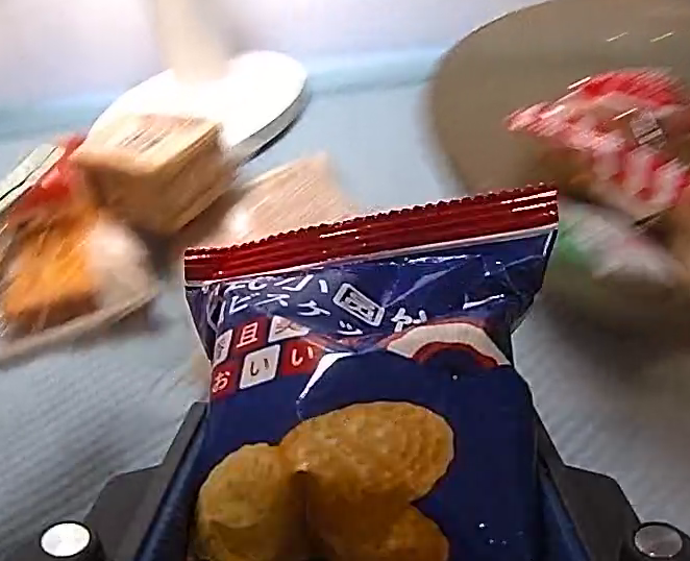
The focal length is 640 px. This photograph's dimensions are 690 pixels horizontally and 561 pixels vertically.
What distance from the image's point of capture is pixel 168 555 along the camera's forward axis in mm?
81

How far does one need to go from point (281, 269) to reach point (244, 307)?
0.011 m

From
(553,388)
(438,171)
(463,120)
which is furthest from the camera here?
(438,171)

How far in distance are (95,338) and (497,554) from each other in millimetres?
271

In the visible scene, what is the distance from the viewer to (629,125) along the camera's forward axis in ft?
0.828

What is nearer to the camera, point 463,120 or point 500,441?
point 500,441

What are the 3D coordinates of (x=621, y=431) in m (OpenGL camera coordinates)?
(0.102, -0.056, -0.218)

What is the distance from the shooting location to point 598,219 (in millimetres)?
246

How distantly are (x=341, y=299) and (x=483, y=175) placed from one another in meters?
0.165

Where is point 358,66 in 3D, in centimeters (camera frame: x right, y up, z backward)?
(0.9, 16.0, -46.3)

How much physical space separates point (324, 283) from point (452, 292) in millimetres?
24

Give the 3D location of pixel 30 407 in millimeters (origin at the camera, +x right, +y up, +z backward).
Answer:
(-152, -62, -281)

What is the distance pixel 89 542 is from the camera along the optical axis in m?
0.074

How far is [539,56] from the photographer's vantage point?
0.332m

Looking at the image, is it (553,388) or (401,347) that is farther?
(553,388)

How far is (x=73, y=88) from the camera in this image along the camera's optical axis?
0.562 m

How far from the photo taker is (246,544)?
0.085m

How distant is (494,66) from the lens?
31.9cm

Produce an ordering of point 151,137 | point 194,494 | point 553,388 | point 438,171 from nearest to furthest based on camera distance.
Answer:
point 194,494 < point 553,388 < point 151,137 < point 438,171

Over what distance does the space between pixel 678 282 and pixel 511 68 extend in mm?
155

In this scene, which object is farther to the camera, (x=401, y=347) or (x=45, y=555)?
(x=401, y=347)

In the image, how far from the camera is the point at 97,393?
281mm
